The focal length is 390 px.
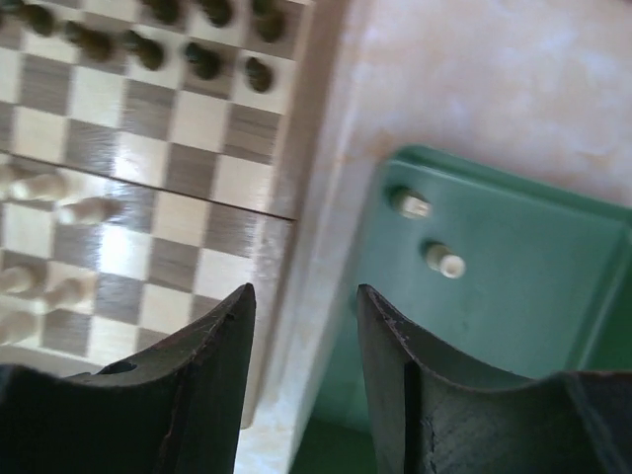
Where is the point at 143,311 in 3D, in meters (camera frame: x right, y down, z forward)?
(-0.108, 0.045, 0.241)

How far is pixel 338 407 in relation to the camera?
27.3cm

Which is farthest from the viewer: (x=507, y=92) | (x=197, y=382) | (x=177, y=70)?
(x=507, y=92)

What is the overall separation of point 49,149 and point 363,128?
18.9cm

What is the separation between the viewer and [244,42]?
214mm

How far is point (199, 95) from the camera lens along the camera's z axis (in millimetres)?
219

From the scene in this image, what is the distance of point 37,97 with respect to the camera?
0.22 meters

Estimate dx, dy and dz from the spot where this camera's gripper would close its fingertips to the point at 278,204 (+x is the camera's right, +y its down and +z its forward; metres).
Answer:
(-0.018, -0.041, 0.079)

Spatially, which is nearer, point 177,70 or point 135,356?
point 135,356

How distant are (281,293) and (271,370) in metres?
0.06

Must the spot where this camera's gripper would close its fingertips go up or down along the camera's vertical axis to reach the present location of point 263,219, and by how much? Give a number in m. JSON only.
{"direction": "up", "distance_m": 0.032}

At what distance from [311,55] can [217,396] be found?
18.9cm

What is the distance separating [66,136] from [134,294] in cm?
10.2

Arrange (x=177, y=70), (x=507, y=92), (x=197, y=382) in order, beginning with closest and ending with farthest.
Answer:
(x=197, y=382), (x=177, y=70), (x=507, y=92)

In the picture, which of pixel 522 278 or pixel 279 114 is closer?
pixel 279 114

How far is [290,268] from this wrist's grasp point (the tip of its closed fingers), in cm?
10.7

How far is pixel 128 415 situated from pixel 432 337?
0.07 metres

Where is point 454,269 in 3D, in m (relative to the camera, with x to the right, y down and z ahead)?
(0.080, 0.017, 0.224)

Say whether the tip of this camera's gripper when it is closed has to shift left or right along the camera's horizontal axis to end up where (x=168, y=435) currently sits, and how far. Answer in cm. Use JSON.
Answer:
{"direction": "left", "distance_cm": 1.8}

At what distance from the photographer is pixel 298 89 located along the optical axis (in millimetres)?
217

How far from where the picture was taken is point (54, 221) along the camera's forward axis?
0.23 metres

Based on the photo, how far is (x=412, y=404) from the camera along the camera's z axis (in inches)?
2.78

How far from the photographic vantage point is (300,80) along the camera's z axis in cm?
21.6

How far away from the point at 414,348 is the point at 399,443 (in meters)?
0.02

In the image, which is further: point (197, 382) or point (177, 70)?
point (177, 70)

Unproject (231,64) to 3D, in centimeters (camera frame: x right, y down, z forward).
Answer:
(-4.7, -9.9, 21.6)

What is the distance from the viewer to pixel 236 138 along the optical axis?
22.2 centimetres
